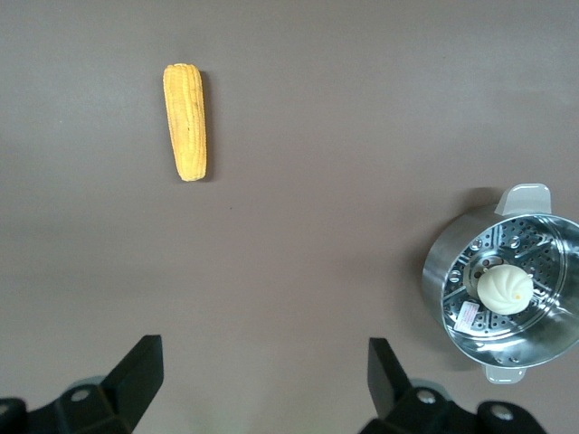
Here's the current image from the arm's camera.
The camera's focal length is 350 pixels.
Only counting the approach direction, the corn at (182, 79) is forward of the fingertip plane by 0.32 meters.
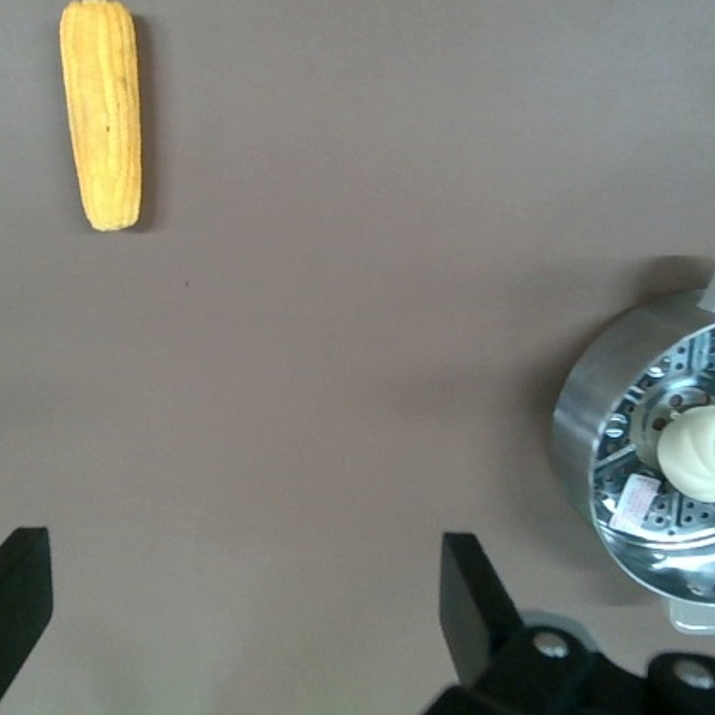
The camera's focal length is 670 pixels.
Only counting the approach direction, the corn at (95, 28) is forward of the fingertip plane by 0.30 meters.
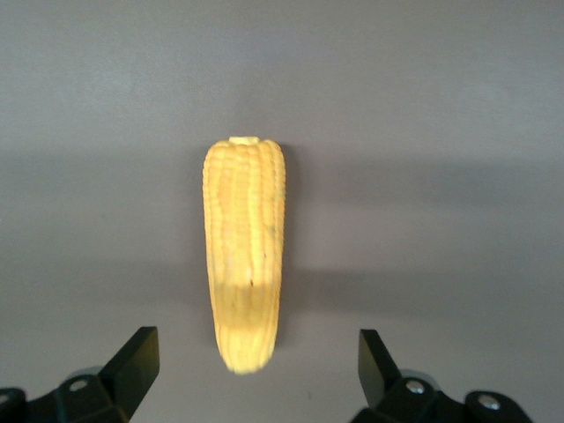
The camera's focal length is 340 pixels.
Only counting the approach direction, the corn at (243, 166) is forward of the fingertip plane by 0.04 meters.
